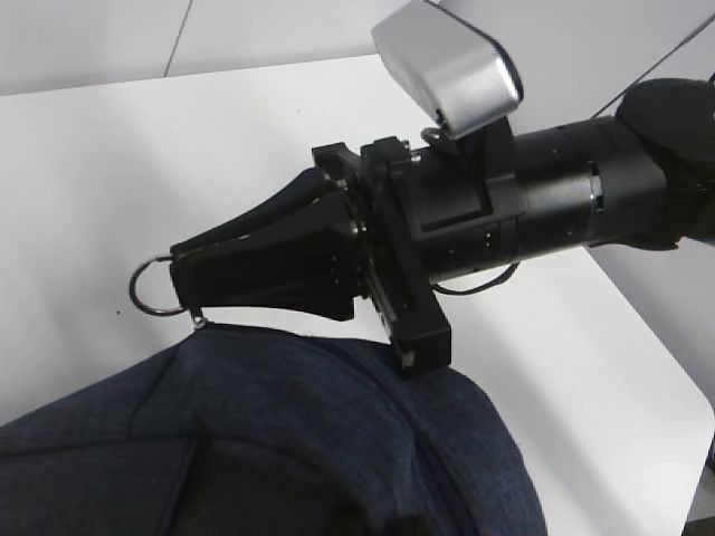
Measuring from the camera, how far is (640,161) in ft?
0.657

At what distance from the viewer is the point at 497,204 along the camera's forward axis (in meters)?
0.190

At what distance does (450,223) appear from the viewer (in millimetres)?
187

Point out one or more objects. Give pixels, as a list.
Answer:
- silver ring (151, 288)

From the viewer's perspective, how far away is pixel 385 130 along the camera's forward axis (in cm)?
56.6

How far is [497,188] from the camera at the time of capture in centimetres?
18.9

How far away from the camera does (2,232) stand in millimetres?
321

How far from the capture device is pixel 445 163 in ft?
0.620

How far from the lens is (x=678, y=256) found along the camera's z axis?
1.921 feet
